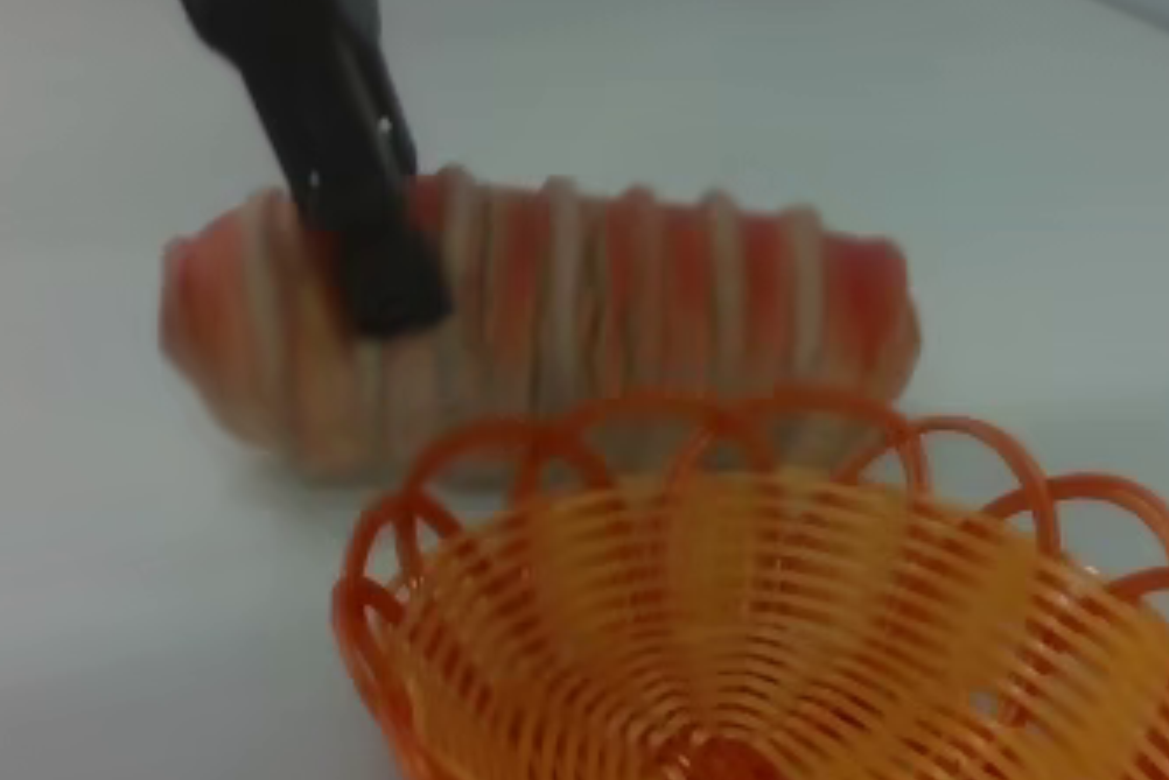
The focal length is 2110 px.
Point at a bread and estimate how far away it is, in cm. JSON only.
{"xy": [649, 299], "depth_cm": 38.5}
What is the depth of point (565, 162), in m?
0.58
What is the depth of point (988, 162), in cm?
59.3
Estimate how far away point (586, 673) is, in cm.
32.7
